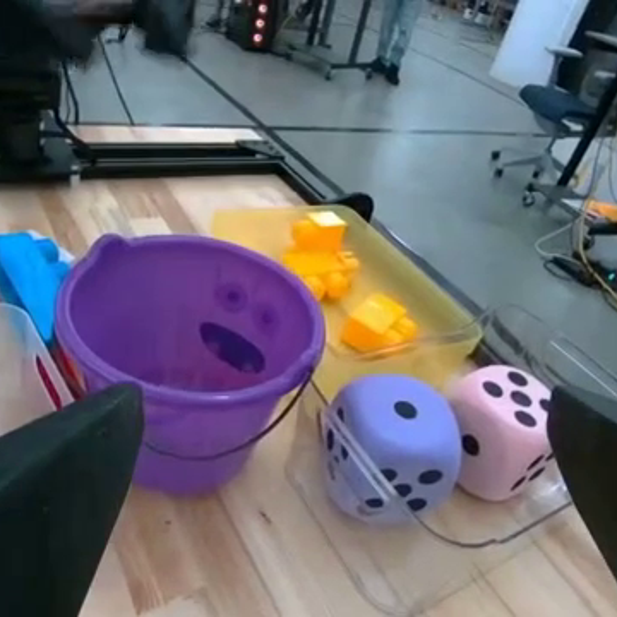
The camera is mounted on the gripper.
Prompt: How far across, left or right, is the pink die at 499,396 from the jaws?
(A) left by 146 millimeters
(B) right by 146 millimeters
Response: B

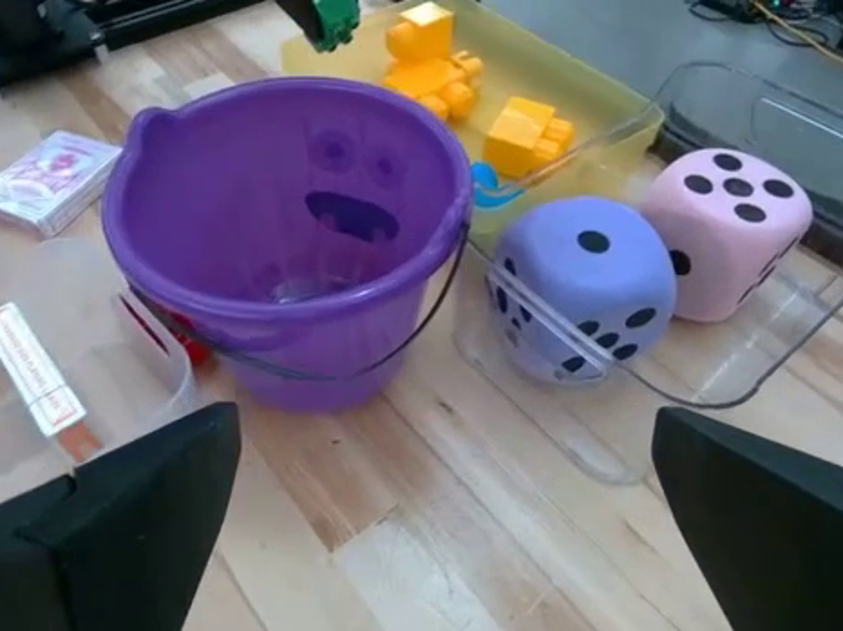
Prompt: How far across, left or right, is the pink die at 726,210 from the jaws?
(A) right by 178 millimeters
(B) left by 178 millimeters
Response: A

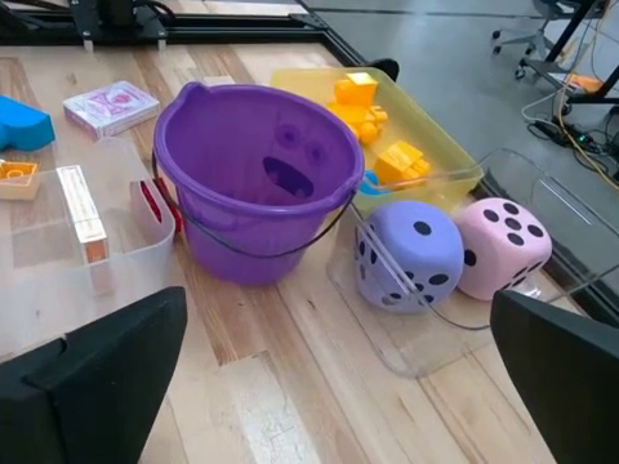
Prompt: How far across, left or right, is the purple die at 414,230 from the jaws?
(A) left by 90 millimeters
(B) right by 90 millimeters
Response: B

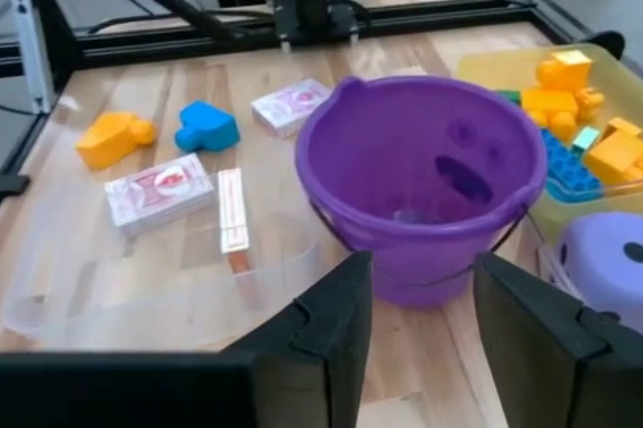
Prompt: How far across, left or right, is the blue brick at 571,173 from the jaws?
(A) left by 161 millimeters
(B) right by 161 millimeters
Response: B

